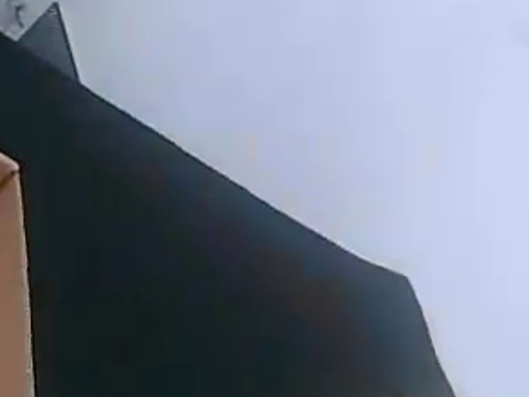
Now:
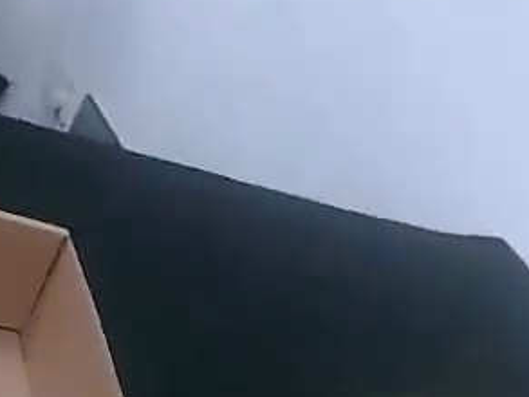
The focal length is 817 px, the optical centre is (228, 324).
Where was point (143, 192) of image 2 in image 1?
[93, 140]
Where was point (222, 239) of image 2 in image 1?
[157, 208]
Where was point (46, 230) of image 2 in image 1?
out of view
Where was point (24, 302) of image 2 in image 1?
out of view
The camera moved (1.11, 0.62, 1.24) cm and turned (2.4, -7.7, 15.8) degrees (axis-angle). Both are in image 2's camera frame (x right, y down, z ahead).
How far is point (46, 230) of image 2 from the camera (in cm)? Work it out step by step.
Same point in image 1: out of view, so can't triangulate
Depth ≈ 31.0 cm
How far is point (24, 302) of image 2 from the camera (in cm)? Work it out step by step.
Same point in image 1: out of view, so can't triangulate
Depth ≈ 33.0 cm
